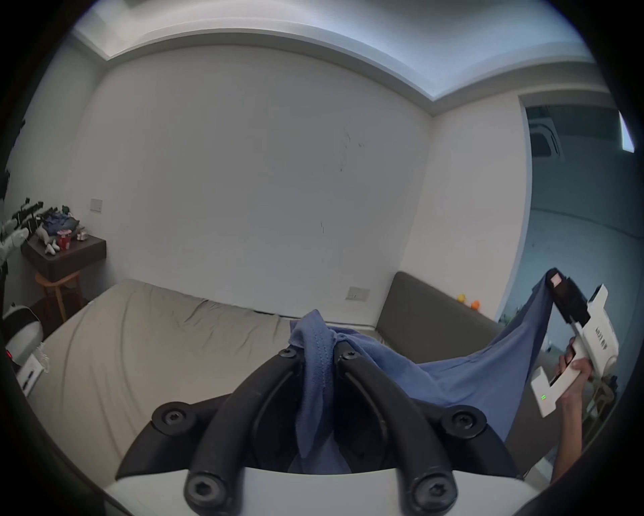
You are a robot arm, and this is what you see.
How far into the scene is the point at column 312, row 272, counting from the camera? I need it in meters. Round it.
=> 1.24 m
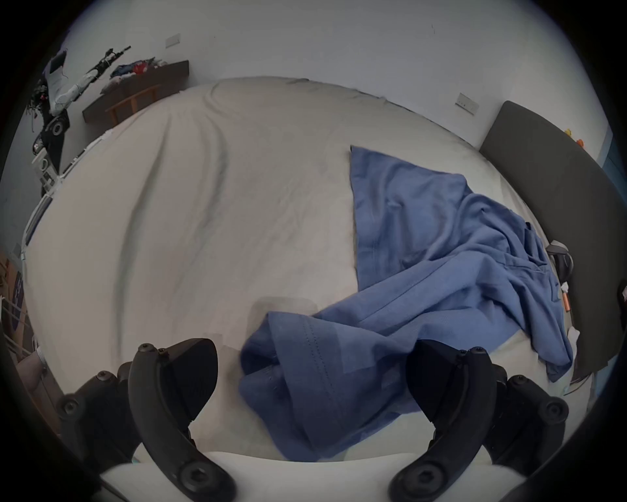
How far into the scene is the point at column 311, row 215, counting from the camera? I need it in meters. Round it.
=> 0.17 m
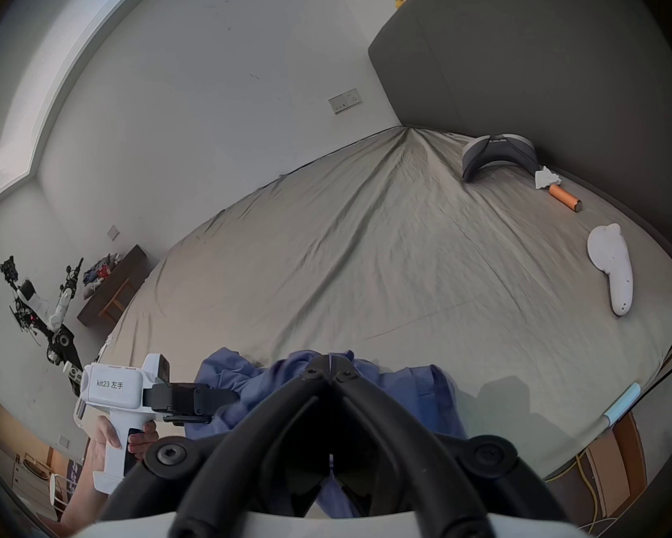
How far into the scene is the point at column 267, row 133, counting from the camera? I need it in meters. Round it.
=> 1.19 m
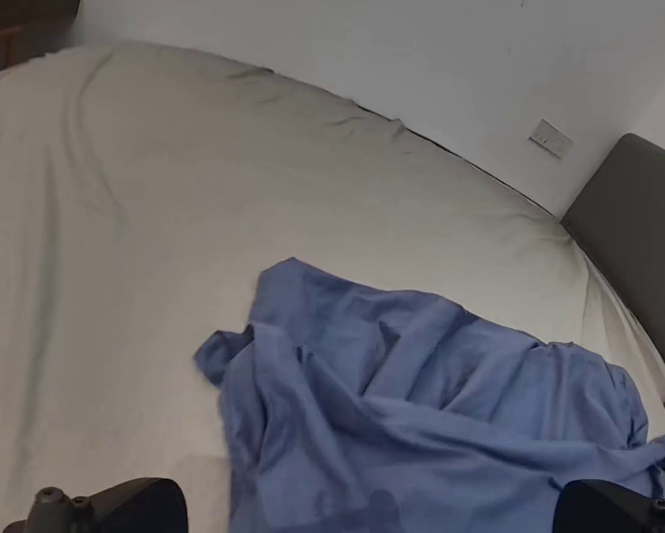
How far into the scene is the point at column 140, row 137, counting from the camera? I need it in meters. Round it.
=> 0.45 m
